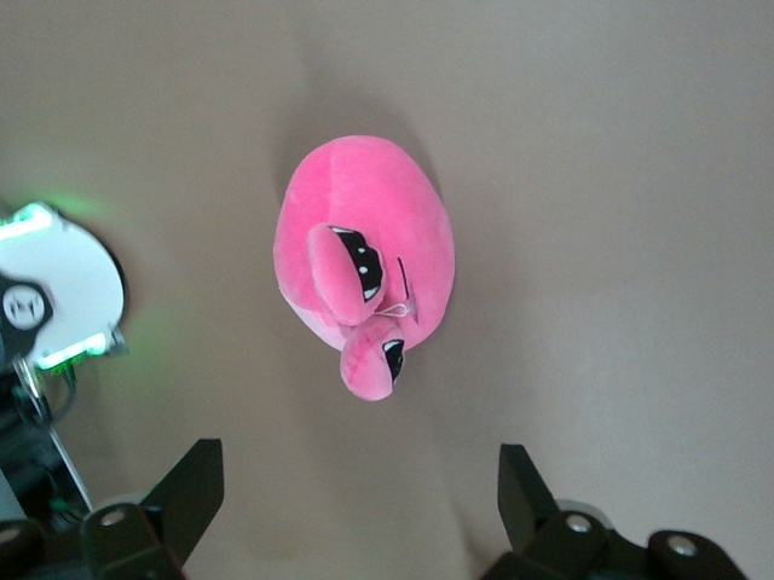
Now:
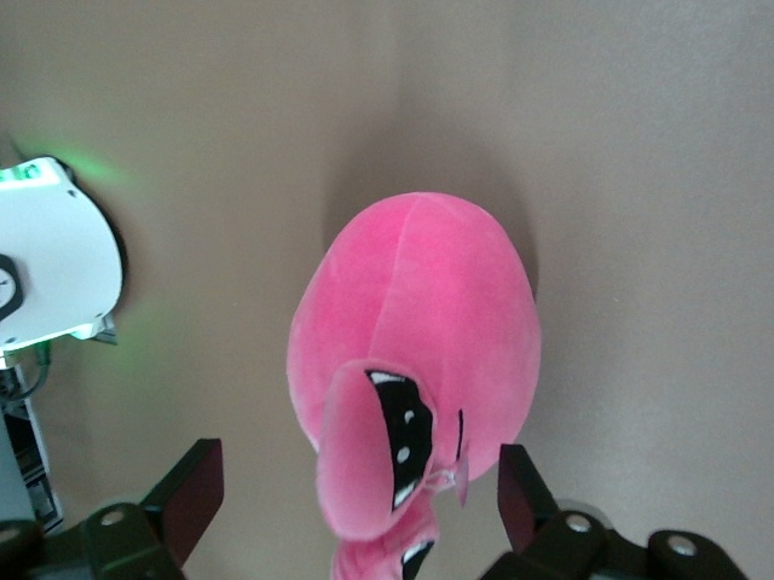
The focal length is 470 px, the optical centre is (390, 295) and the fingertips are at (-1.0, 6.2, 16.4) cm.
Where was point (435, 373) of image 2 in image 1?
[375, 234]
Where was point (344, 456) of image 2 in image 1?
[325, 263]
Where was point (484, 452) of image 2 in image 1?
[426, 294]
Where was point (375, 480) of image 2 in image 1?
[347, 277]
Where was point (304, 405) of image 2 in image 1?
[295, 290]
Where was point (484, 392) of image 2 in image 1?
[411, 244]
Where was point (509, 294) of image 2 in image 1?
[413, 183]
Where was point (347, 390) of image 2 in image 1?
[319, 234]
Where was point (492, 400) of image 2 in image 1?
[420, 250]
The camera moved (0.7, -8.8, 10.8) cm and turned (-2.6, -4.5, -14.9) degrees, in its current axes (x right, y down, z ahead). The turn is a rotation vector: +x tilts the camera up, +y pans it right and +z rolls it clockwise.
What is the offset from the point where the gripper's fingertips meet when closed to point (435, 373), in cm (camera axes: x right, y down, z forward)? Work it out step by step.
Match in image 1: (375, 234)
Lens distortion: small
Without the rotation = (375, 234) rotated by (2.6, 4.5, 14.9) degrees = (431, 215)
Parallax in y = 215 - 373 = -158 px
Pixels from centre = 215 - 295 = -80 px
Depth = (focal length * move down - pixels from centre * move ahead) / parallax = (470 * (-8.8) - (-80) * 10.8) / (-158) = (-4136 - (-864)) / (-158) = -3272 / (-158) = 20.7 cm
Right of the camera = (x - centre x) * depth / focal length = (435 - 390) * 20.7 / 470 = 2.0 cm
Down from the camera = (y - centre y) * depth / focal length = (373 - 295) * 20.7 / 470 = 3.4 cm
From the fingertips = (right, down, depth) - fingertips = (2.0, 3.4, 20.7) - (-1.0, 6.2, 16.4) = (3.0, -2.8, 4.3) cm
If I closed now, would that point be between the fingertips? no
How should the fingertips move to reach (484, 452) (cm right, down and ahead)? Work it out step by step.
Match in image 1: (426, 294)
Lens distortion: small
Without the rotation = (426, 294) rotated by (2.6, 4.5, 14.9) degrees = (465, 287)
Parallax in y = 287 - 452 = -165 px
Pixels from centre = 287 - 295 = -8 px
Depth = (focal length * move down - pixels from centre * move ahead) / parallax = (470 * (-8.8) - (-8) * 10.8) / (-165) = (-4136 - (-86.4)) / (-165) = -4049.6 / (-165) = 24.5 cm
Right of the camera = (x - centre x) * depth / focal length = (484 - 390) * 24.5 / 470 = 4.9 cm
Down from the camera = (y - centre y) * depth / focal length = (452 - 295) * 24.5 / 470 = 8.2 cm
From the fingertips = (right, down, depth) - fingertips = (4.9, 8.2, 24.5) - (-1.0, 6.2, 16.4) = (5.9, 2.0, 8.1) cm
If I closed now, would that point be between the fingertips? no
